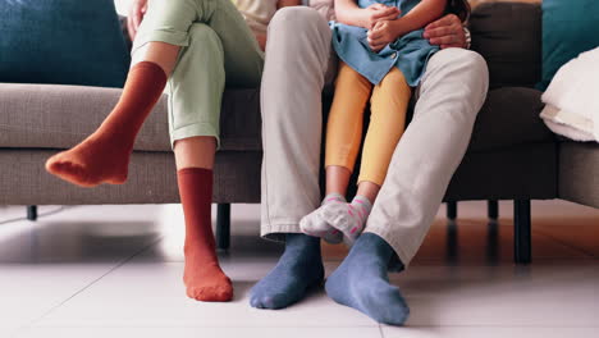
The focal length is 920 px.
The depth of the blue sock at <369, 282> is 4.7 ft.
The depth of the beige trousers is 5.2 ft.
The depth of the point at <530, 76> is 7.4 ft.
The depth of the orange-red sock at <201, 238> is 5.4 ft.
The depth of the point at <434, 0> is 6.1 ft.
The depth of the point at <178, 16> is 5.4 ft.
